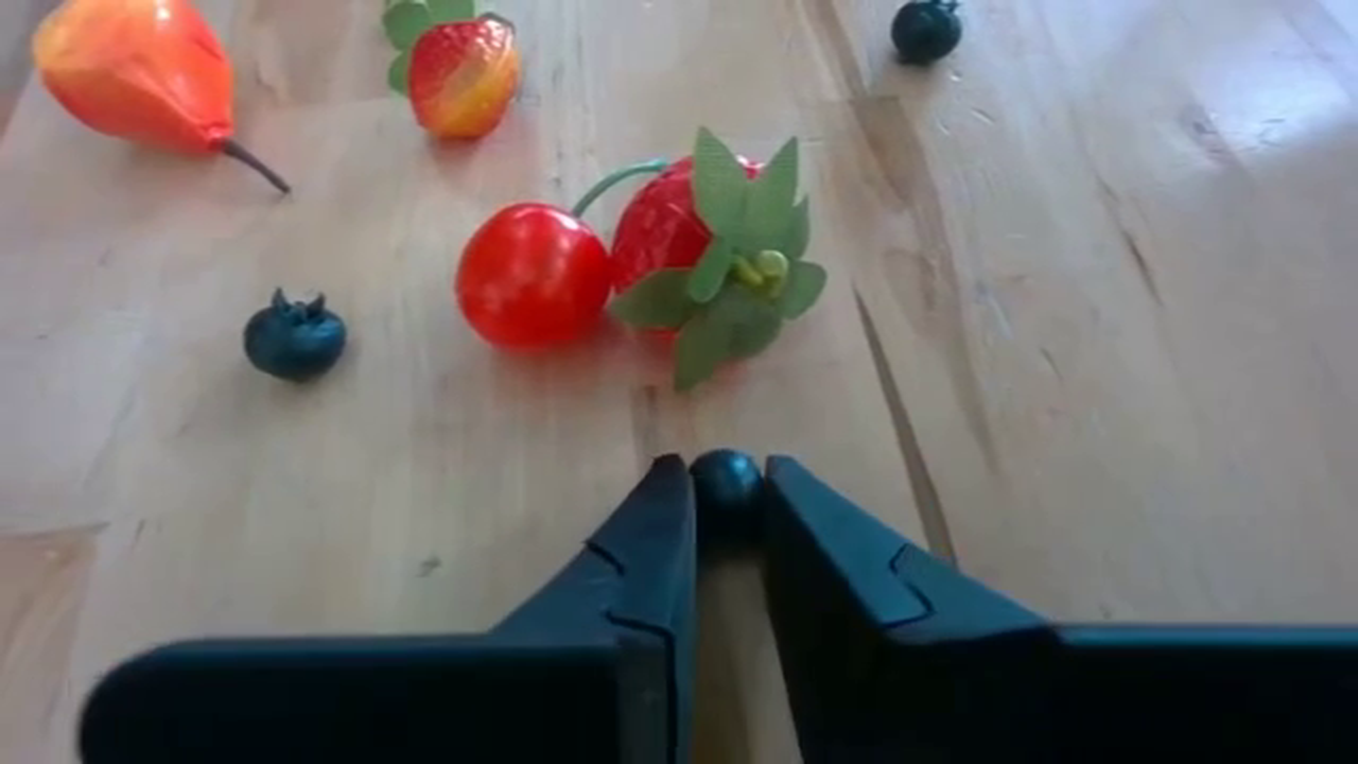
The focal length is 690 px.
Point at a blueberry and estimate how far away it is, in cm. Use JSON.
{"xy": [293, 336], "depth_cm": 11.5}
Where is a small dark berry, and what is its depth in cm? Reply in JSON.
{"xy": [726, 482], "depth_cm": 10.4}
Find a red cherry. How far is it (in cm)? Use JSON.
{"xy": [533, 272], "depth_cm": 11.1}
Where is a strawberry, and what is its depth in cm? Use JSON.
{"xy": [701, 230], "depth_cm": 10.2}
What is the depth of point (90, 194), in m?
0.141
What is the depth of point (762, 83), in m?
0.152
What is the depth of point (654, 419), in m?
0.117
